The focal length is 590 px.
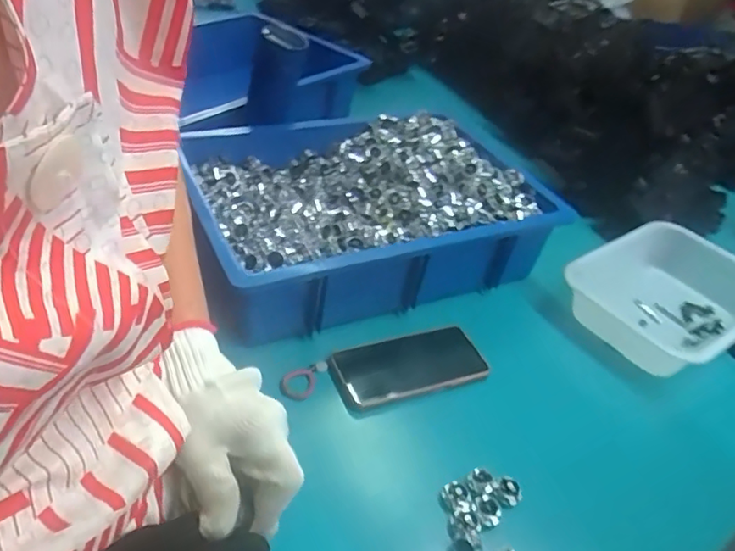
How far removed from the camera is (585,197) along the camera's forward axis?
1.066m

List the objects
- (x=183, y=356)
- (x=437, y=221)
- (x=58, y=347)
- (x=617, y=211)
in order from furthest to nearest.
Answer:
(x=617, y=211)
(x=437, y=221)
(x=183, y=356)
(x=58, y=347)

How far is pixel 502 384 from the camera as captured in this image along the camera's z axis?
899mm

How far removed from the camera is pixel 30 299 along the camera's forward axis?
22.0cm

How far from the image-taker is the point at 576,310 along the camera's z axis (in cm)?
80.6

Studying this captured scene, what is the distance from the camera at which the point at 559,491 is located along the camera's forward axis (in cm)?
84.0

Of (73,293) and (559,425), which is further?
(559,425)

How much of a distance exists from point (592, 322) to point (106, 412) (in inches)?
24.95

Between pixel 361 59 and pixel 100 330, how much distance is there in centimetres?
102.3

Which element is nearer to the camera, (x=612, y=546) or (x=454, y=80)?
(x=612, y=546)

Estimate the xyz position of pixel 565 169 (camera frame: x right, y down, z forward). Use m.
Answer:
(0.345, -0.187, 1.059)

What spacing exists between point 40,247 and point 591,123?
1.032 m

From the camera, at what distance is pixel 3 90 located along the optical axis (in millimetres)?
203

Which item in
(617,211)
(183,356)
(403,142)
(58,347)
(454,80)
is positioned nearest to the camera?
(58,347)

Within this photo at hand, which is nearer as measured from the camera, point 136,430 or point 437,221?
point 136,430

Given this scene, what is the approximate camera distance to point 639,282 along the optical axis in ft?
2.945

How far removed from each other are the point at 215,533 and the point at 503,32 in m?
1.291

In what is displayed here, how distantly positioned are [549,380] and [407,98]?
0.794 metres

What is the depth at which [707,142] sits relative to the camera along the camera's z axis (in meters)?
1.068

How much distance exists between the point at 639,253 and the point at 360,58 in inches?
24.62

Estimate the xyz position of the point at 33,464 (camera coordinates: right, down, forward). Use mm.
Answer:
(-162, 92, 279)

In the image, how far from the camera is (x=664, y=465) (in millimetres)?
739

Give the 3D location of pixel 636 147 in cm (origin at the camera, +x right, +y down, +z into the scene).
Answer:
(46.6, -22.2, 105.7)
